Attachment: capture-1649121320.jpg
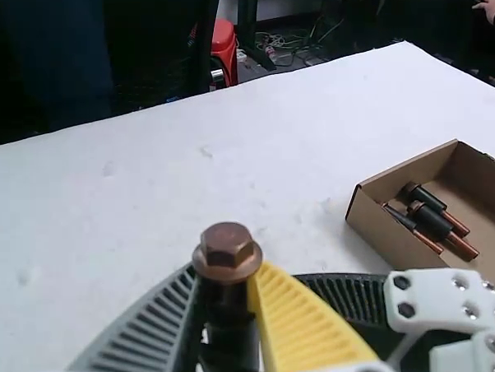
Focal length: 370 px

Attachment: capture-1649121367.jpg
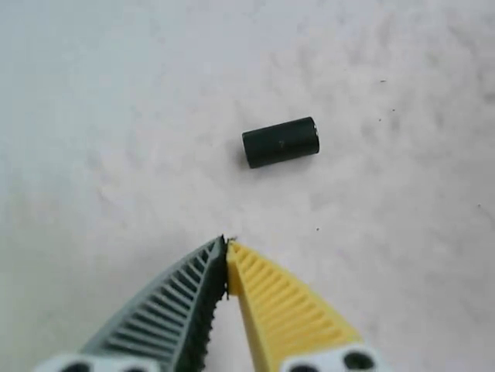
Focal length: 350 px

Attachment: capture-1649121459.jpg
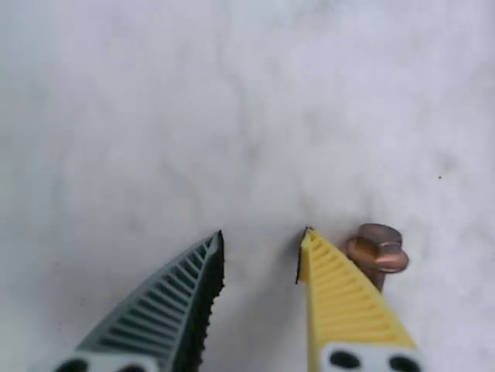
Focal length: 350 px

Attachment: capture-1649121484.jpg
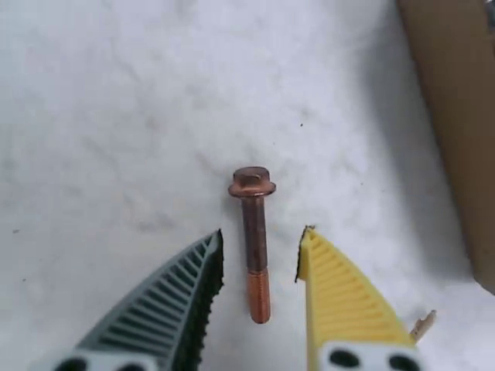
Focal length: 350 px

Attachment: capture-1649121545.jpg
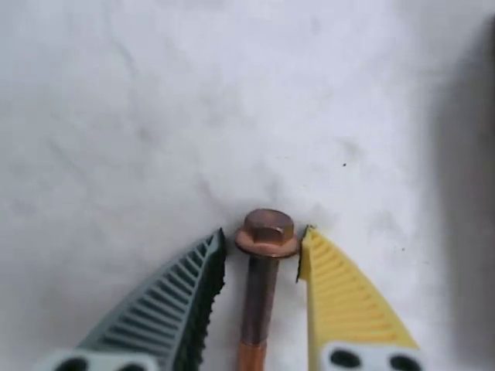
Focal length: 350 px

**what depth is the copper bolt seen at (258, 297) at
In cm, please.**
approx. 11.9 cm

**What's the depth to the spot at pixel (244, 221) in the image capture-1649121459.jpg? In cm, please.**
approx. 13.1 cm

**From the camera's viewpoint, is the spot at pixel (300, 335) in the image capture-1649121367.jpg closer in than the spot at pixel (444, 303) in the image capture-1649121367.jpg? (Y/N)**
Y

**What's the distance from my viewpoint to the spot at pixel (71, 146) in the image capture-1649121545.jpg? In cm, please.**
approx. 11.9 cm

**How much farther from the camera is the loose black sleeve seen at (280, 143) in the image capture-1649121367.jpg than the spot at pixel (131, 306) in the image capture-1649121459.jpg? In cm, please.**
7.0 cm

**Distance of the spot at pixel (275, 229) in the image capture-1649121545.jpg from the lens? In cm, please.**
approx. 11.2 cm

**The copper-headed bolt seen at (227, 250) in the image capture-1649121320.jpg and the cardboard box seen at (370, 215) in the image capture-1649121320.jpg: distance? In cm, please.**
approx. 26.4 cm

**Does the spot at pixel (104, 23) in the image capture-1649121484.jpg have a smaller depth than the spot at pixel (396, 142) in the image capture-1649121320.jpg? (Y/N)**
Y

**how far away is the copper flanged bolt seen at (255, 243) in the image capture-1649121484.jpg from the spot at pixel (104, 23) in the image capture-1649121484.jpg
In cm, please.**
approx. 11.1 cm

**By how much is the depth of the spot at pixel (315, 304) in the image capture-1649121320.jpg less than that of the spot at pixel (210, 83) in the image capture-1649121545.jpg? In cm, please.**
2.2 cm

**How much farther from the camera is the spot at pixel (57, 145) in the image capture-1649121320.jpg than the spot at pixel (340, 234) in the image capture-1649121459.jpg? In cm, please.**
32.9 cm

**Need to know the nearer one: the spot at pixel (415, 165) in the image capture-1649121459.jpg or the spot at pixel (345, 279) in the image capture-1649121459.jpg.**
the spot at pixel (345, 279) in the image capture-1649121459.jpg

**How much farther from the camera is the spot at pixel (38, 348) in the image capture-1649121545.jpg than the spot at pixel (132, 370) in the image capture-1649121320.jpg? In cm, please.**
5.3 cm

